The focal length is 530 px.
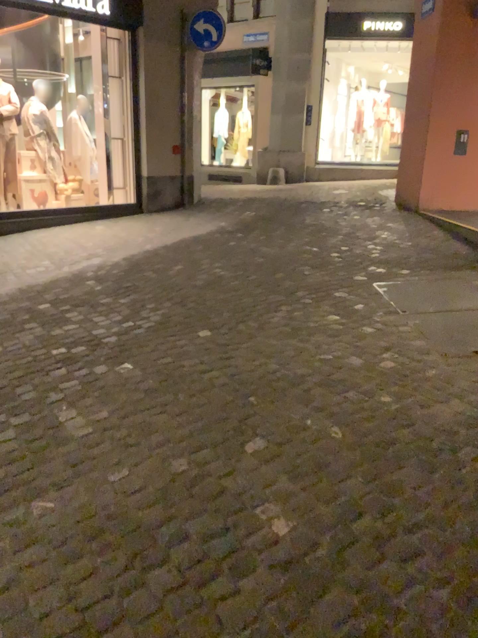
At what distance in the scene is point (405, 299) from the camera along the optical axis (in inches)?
152

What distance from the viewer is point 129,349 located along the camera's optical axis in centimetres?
327

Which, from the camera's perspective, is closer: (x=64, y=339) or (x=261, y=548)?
(x=261, y=548)

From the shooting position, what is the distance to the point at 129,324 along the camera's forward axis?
3.69m

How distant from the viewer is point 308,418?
94.3 inches

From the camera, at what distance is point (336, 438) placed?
7.33 ft

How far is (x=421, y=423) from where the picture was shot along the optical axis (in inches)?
91.5

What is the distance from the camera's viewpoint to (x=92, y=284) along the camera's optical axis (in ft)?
15.5

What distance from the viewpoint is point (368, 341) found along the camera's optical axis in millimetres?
3193

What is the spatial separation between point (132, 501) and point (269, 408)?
32.0 inches

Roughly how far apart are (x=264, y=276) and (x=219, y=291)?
518mm

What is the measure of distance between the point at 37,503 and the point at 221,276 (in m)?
2.98

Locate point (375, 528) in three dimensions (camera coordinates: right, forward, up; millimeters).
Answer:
(450, 1732, -705)

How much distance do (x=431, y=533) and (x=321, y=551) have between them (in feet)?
1.21

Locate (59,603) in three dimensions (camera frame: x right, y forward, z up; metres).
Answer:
(-0.51, 1.53, -0.84)

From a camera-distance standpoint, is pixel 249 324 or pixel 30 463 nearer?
pixel 30 463

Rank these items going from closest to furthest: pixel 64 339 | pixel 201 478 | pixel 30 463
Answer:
1. pixel 201 478
2. pixel 30 463
3. pixel 64 339

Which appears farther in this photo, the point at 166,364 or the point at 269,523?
the point at 166,364

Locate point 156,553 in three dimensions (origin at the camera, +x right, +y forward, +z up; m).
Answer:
(-0.26, 1.68, -0.76)

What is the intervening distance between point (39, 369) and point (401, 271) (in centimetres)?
298

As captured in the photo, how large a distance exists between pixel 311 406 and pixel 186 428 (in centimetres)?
59

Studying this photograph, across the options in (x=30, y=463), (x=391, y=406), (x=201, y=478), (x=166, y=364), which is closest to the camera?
(x=201, y=478)

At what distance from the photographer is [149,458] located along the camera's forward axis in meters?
2.17
